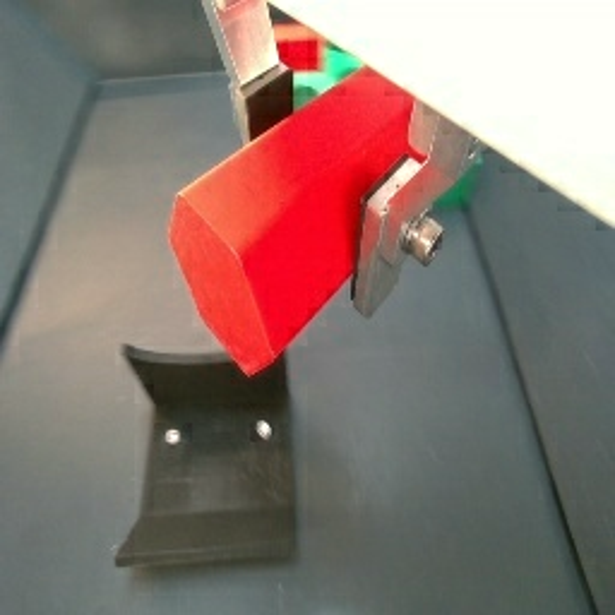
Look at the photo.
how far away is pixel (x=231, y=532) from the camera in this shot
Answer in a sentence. In this image, the depth of pixel (x=231, y=532) is roughly 26.1 cm.
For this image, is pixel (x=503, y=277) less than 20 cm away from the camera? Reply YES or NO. NO
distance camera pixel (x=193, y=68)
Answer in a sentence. Measured from the camera, pixel (x=193, y=68) is 57.1 cm away.
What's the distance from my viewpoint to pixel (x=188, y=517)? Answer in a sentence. From the viewpoint of this photo, pixel (x=188, y=517) is 28.1 cm away.
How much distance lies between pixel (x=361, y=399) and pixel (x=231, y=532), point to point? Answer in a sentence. The vector from pixel (x=361, y=399) to pixel (x=231, y=532) has a length of 13.6 cm.
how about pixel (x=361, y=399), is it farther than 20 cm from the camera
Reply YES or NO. YES
